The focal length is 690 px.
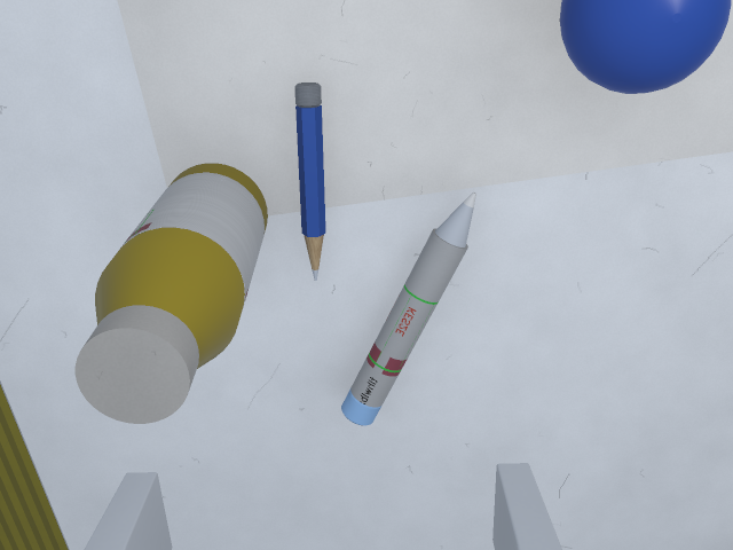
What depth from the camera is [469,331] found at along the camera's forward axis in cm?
33.3

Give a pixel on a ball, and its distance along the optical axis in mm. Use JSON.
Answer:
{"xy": [640, 40], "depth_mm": 226}

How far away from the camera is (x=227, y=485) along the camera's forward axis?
367mm

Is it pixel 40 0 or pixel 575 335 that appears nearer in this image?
pixel 40 0

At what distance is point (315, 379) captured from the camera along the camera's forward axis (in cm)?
34.1

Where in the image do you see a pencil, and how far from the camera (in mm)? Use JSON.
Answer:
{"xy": [310, 169], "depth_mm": 286}

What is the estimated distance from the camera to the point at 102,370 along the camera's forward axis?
0.597ft

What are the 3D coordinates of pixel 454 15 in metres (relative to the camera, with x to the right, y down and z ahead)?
(0.035, -0.102, 0.272)

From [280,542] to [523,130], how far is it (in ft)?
0.845

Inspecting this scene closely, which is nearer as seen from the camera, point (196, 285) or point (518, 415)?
point (196, 285)

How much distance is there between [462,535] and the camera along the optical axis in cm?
38.7

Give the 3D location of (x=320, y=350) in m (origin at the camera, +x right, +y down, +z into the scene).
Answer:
(-0.023, 0.036, 0.334)

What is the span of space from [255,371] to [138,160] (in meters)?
0.114

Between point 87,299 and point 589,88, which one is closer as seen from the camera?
point 589,88

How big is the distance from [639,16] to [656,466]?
24.8 cm

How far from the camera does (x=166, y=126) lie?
0.287 m

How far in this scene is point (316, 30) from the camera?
0.273 meters

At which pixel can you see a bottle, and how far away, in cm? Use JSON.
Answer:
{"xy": [173, 295], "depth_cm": 19.7}

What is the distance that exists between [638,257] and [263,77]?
187mm

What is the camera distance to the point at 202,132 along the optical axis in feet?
0.945

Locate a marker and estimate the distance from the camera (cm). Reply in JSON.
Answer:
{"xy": [409, 315], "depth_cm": 30.8}
